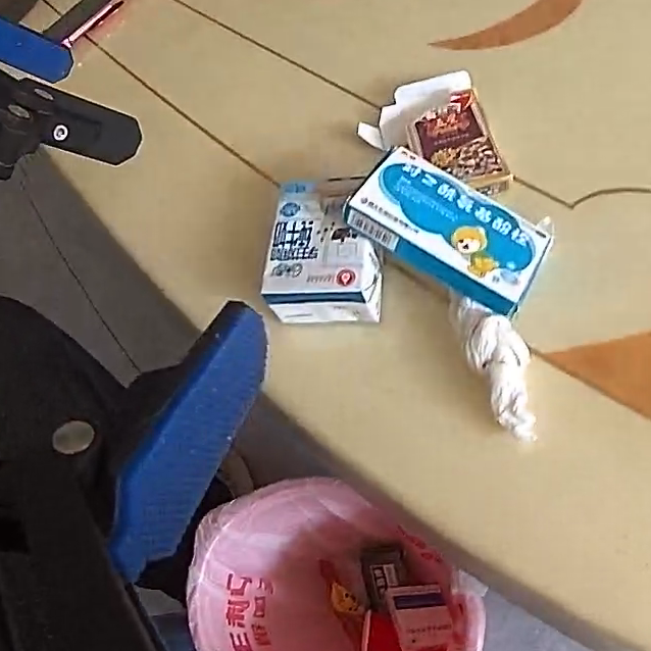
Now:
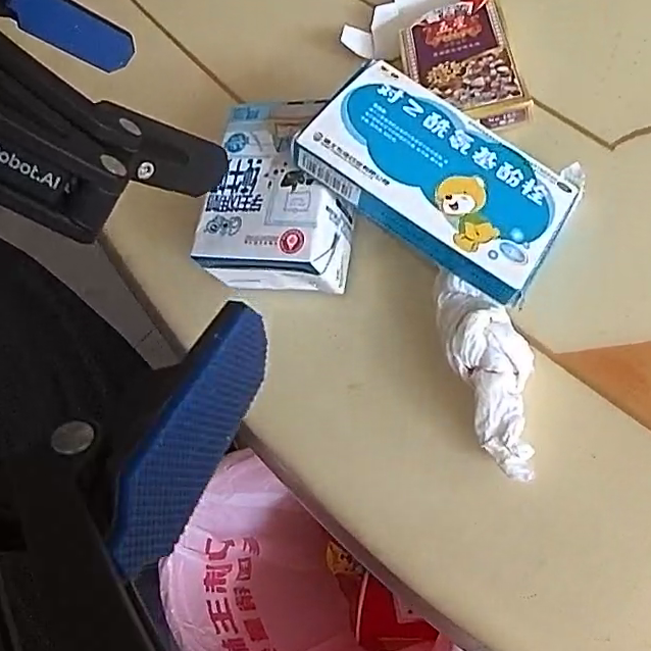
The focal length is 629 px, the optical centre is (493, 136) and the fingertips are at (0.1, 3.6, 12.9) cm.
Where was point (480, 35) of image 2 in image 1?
[468, 128]
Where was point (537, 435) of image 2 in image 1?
[536, 410]
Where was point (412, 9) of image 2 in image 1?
[412, 109]
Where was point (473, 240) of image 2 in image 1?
[482, 269]
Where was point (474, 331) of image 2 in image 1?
[487, 333]
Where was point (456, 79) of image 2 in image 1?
[453, 161]
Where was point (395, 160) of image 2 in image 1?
[421, 216]
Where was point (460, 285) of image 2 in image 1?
[471, 304]
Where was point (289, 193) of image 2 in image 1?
[339, 244]
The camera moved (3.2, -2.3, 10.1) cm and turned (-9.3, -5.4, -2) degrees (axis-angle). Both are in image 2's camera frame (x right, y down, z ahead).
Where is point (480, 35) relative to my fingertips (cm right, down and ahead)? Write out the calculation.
Same point in image 1: (468, 128)
Lens distortion: small
With the camera's turn undone = (468, 128) rotated by (9.3, 5.4, 2) degrees = (530, 25)
Shift in x = 530 - 480 = 50 px
Pixels from centre = 530 - 493 = 37 px
Depth = (focal length * move right - pixels from centre * move ahead) / shift = (629 * 3.2 - 37 * 10.1) / 50 = (2012.8 - 373.7) / 50 = 1639.1 / 50 = 32.8 cm
Right of the camera = (x - centre x) * depth / focal length = (480 - 493) * 32.8 / 629 = -0.7 cm
Down from the camera = (y - centre y) * depth / focal length = (35 - 136) * 32.8 / 629 = -5.3 cm
Offset = (right, down, depth) - fingertips = (-0.7, -5.3, 32.8) - (0.1, 3.6, 12.9) = (-0.8, -8.9, 19.9) cm
Between the fingers? no
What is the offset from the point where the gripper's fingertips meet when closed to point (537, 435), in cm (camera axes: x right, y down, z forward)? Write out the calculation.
Same point in image 1: (536, 410)
Lens distortion: significant, but it mostly cancels in the depth
With the camera's turn undone = (536, 410) rotated by (9.3, 5.4, 2) degrees = (585, 300)
Shift in y = 300 - 435 = -135 px
Pixels from centre = 300 - 136 = 164 px
Depth = (focal length * move down - pixels from centre * move ahead) / shift = (629 * (-2.3) - 164 * 10.1) / (-135) = (-1446.7 - 1656.4) / (-135) = -3103.1 / (-135) = 23.0 cm
Right of the camera ~ 1.7 cm
Down from the camera ~ 11.9 cm
Offset = (right, down, depth) - fingertips = (1.7, 11.9, 23.0) - (0.1, 3.6, 12.9) = (1.6, 8.3, 10.1) cm
Between the fingers? no
